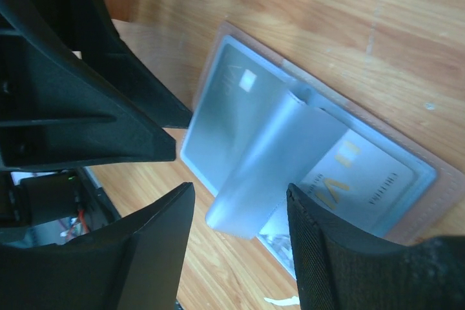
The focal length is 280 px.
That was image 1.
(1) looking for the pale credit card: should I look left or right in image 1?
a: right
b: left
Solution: a
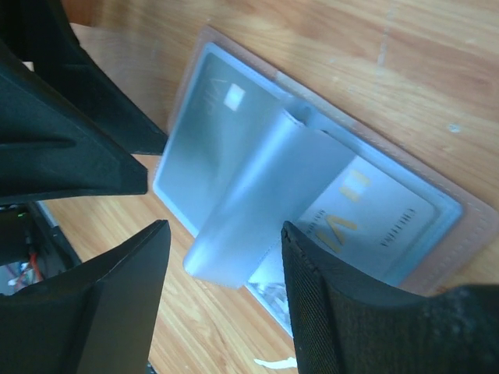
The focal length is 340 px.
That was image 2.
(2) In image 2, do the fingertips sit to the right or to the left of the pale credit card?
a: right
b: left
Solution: b
